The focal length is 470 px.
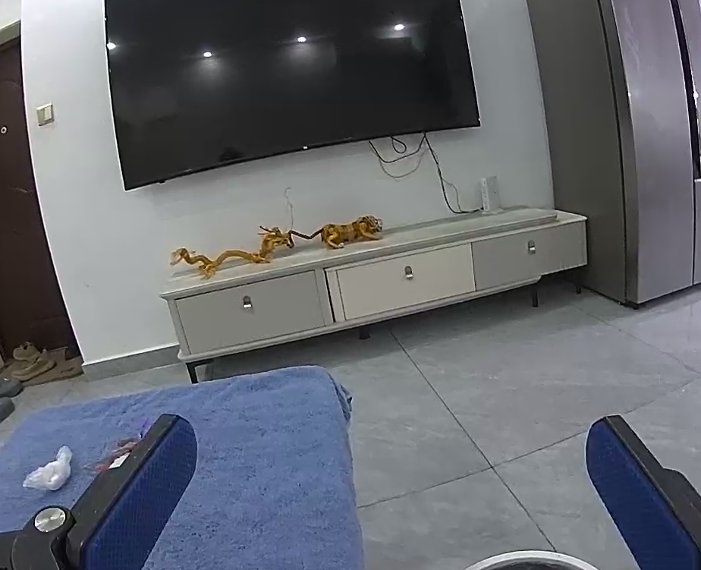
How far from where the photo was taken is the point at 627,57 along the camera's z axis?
4.680 ft

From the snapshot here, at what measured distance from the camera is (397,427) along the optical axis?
1.35 meters

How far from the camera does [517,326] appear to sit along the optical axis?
184.0 cm

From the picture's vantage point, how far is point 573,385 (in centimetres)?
135.3

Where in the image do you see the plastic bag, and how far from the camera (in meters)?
(47, 470), 0.497 meters

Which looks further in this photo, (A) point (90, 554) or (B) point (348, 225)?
(B) point (348, 225)

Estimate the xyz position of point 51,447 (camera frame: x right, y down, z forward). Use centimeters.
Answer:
(-48.5, 25.6, 60.5)

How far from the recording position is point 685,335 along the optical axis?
1.44 m

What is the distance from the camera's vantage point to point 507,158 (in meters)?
2.11

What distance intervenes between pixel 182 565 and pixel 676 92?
2.19 metres

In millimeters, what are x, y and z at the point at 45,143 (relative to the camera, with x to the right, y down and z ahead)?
(-1415, -638, 1739)

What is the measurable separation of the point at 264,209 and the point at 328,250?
0.35 m

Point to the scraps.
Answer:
(119, 451)

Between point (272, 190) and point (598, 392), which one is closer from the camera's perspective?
point (598, 392)

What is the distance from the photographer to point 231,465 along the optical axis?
0.53 metres

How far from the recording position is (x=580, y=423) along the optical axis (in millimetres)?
1164

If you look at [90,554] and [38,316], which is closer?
[90,554]

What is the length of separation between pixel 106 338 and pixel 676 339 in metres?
2.46

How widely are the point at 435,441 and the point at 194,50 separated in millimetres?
1723
